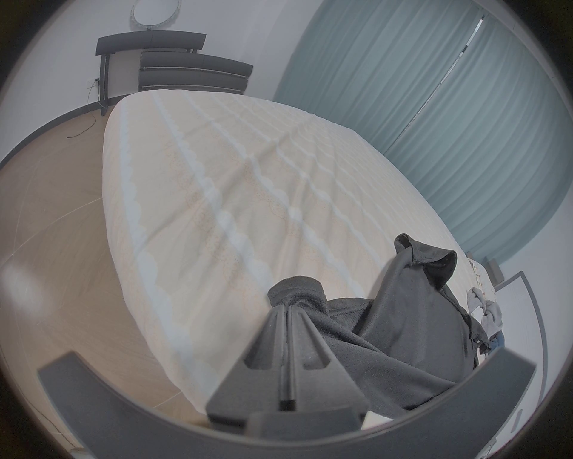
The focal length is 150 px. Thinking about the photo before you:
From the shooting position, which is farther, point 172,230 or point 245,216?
point 245,216

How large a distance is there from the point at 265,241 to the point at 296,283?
0.048m

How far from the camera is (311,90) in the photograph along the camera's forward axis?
55.19 inches

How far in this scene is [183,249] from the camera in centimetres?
10.2

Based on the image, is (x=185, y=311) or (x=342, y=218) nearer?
(x=185, y=311)

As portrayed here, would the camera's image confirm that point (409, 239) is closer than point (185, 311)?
No

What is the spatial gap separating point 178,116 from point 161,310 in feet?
0.974

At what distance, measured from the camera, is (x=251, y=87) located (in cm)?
146.6

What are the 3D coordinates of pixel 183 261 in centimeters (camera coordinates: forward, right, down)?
(9.8, -7.4, 2.3)

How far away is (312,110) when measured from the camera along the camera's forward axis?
4.959ft

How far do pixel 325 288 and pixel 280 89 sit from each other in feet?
7.946

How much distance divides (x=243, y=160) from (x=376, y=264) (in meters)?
0.224

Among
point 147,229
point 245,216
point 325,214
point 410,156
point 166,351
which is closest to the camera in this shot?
point 166,351

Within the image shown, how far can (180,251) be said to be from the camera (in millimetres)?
101

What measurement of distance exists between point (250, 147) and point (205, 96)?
28.7 centimetres

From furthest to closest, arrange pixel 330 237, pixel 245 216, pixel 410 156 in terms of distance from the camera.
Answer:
1. pixel 410 156
2. pixel 330 237
3. pixel 245 216

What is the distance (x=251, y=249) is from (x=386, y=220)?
0.281 metres

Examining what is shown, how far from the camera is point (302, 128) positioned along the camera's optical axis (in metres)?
0.404

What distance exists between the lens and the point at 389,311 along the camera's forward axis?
0.453 feet

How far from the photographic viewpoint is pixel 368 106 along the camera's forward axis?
44.75 inches

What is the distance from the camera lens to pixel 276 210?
0.165 m

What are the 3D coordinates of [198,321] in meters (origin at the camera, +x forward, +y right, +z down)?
(0.082, -0.056, 0.059)

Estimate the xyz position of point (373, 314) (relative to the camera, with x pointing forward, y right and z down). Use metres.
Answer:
(0.122, 0.083, 0.080)
